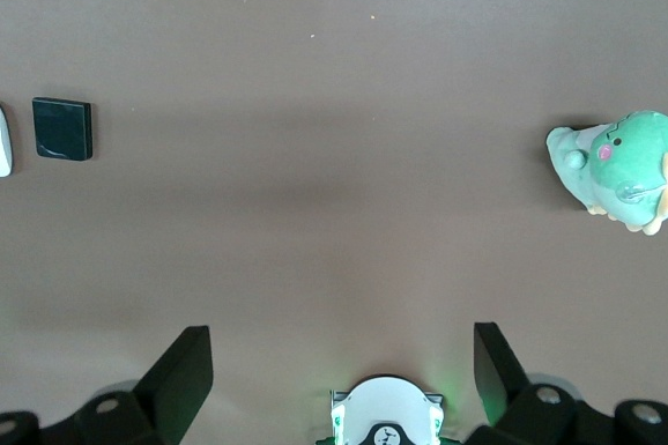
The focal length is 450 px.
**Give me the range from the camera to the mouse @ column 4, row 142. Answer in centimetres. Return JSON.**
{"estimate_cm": 63.1}

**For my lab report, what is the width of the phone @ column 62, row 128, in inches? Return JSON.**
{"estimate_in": 3.1}

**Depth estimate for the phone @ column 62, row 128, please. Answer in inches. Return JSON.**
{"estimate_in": 24.4}

